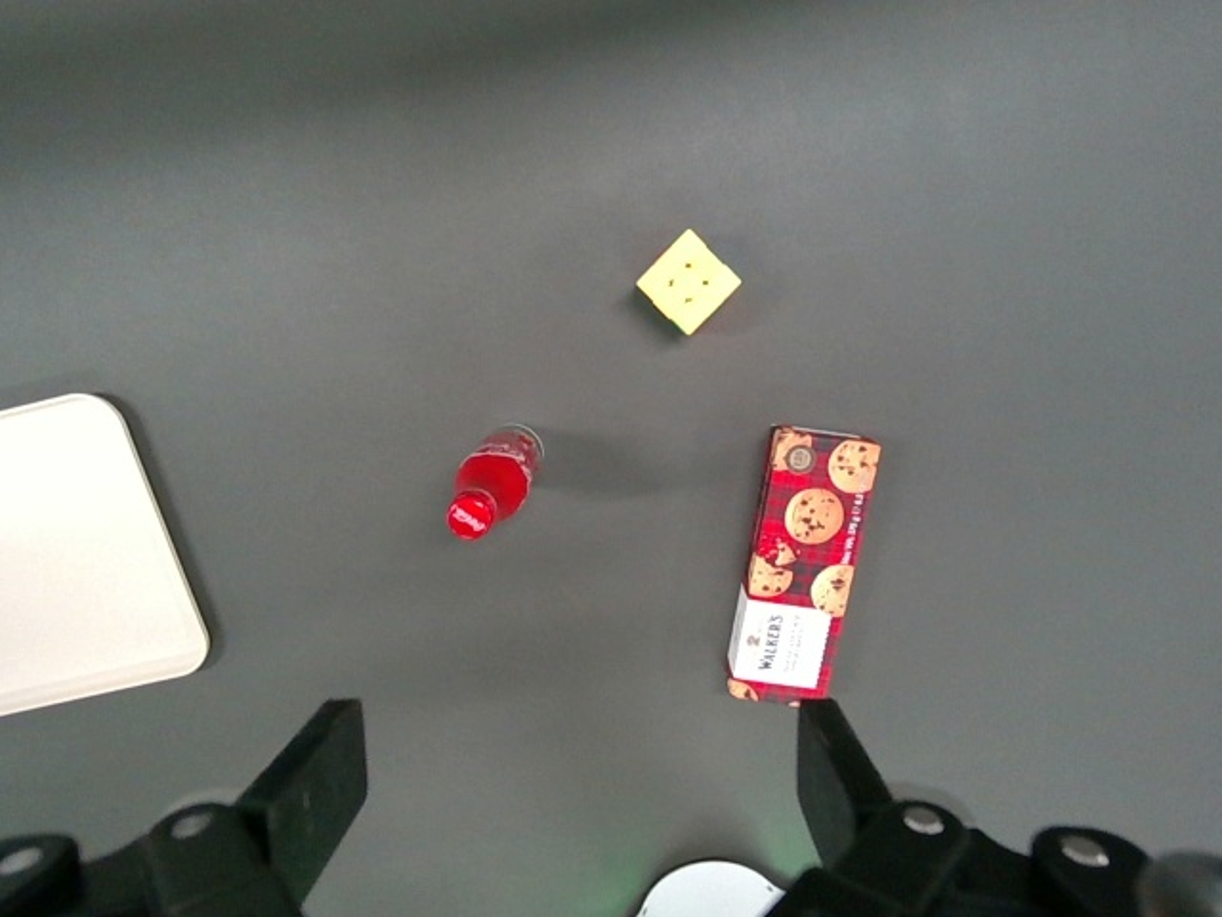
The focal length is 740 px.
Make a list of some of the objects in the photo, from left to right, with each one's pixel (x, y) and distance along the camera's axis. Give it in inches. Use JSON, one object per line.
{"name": "white tray", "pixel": [96, 597], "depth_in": 26.0}
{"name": "red bottle", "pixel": [493, 482], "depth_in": 19.3}
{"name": "yellow sponge", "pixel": [688, 283], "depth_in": 21.5}
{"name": "red cookie box", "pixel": [816, 490], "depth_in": 23.4}

